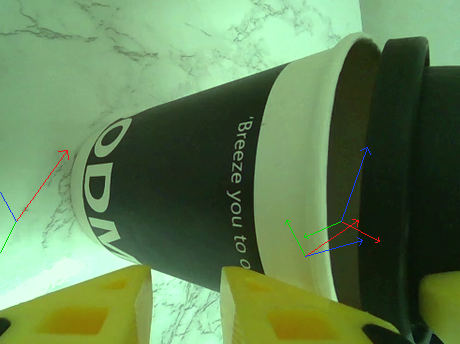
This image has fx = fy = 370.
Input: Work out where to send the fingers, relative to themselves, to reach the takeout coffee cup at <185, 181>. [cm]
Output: Left 0.1 cm / up 1.9 cm / forward 2.0 cm
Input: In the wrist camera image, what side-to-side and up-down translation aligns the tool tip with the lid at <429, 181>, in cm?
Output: Right 5.0 cm / up 3.4 cm
